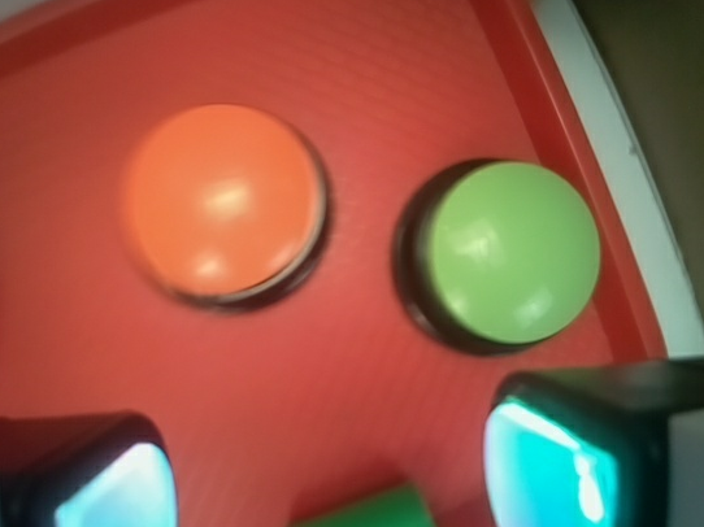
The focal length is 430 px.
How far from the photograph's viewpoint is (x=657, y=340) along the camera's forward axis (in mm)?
191

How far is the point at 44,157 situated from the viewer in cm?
18.2

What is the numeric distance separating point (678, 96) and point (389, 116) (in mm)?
131

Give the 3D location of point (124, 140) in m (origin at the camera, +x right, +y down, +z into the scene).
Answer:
(-0.102, -0.055, 0.187)

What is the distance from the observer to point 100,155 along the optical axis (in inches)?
7.29

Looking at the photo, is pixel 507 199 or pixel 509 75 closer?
pixel 507 199

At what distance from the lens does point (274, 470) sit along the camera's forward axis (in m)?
0.184

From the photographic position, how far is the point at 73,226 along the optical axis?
0.594 feet

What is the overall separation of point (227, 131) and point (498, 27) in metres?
0.139

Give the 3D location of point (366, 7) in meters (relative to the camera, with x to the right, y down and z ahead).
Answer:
(0.007, -0.124, 0.208)

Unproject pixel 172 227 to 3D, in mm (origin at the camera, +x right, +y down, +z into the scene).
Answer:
(-66, -13, 156)

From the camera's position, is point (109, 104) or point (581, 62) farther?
point (581, 62)

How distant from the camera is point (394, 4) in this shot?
0.210 metres

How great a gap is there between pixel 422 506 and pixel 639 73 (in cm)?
22.1

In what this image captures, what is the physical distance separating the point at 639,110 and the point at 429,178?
4.40 inches

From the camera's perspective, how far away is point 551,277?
0.169 metres

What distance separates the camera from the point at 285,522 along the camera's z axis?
18.3cm

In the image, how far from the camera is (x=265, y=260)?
0.161 metres

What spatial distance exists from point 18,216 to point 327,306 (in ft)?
0.472

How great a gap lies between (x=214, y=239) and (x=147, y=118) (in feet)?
0.254

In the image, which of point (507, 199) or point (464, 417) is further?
point (464, 417)
